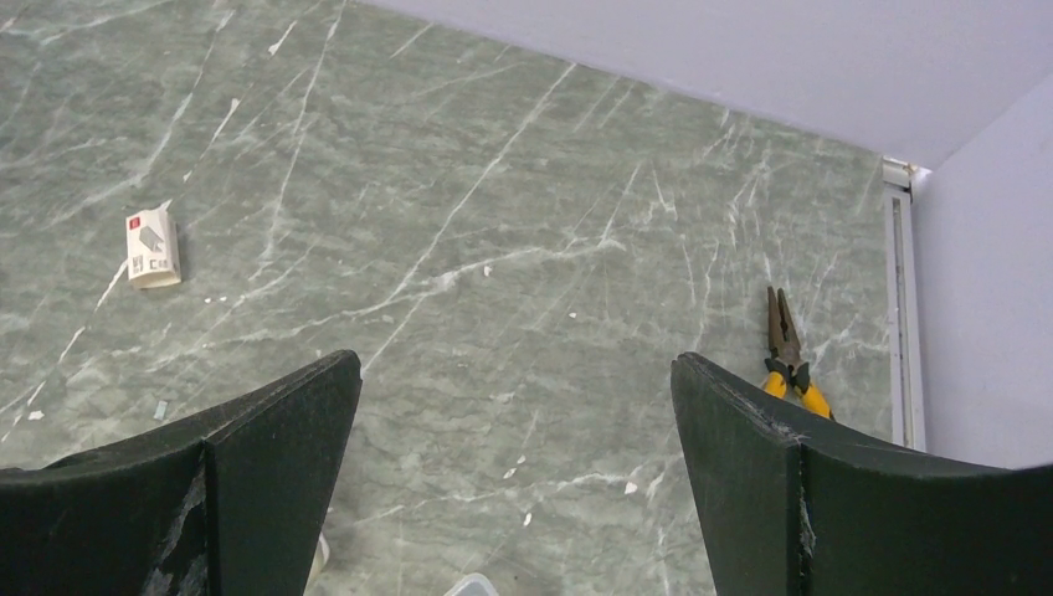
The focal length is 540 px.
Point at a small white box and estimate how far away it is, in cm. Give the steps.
Pixel: (152, 224)
Edge pixels: (147, 210), (155, 286)
Size in the image = sqrt((155 - 147)^2 + (286 - 210)^2) = 76 px
Physical size: about 5.9 cm
Depth = focal length * physical size / size in the image = 540 * 5.9 / 76 = 41.9 cm
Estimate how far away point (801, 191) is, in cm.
50.8
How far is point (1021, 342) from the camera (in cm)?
39.8
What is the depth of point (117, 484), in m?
0.06
